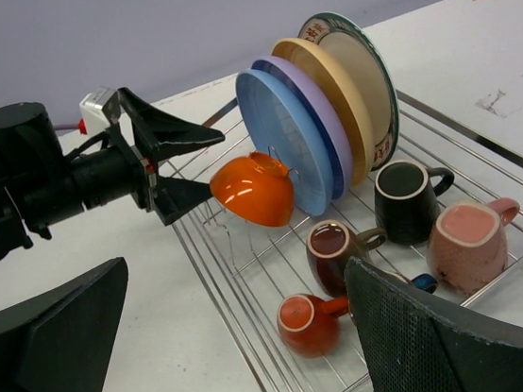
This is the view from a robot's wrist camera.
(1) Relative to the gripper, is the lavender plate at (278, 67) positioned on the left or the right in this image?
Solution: Right.
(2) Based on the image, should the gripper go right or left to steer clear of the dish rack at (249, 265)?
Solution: Left.
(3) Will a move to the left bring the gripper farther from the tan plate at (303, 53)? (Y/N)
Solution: Y.
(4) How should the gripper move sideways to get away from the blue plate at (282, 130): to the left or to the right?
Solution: Left.
